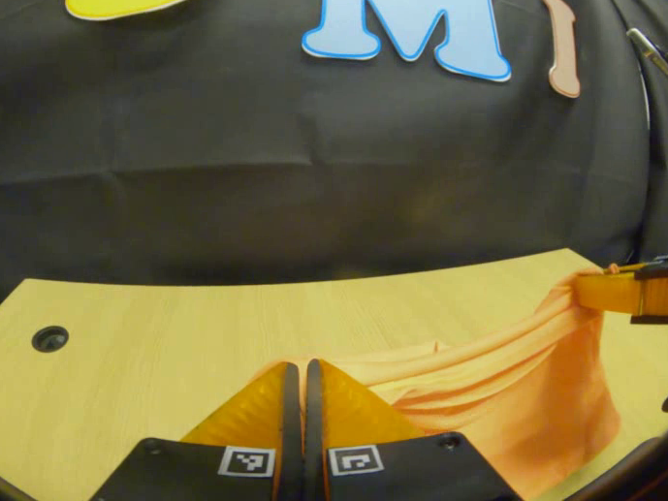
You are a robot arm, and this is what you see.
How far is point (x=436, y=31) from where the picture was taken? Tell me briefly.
Close to 0.352 m.
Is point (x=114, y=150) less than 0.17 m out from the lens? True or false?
false
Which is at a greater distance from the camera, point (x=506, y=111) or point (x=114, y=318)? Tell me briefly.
Point (x=506, y=111) is farther.
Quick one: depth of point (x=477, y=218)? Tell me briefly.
0.516 m or so.
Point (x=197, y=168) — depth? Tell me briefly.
0.384 m or so.
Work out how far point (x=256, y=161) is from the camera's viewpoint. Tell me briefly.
Maybe 0.399 m.
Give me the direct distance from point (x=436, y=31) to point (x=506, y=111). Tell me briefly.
About 0.195 m, straight-line.
